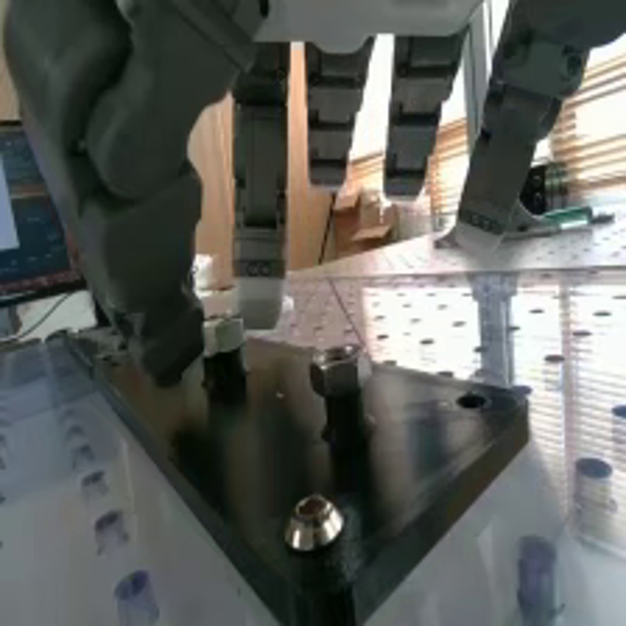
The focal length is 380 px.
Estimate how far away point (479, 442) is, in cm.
7.9
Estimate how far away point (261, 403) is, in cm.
11.8
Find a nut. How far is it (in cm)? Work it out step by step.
Location: (342, 370)
Edges: (310, 376), (370, 364)
Span in pixels = √((370 - 310)² + (376 - 364)²) = 61 px
True span ≈ 1.4 cm
Depth = focal length × true span / span in pixels = 380 × 1.4 / 61 = 8.7 cm
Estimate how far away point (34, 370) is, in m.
0.275
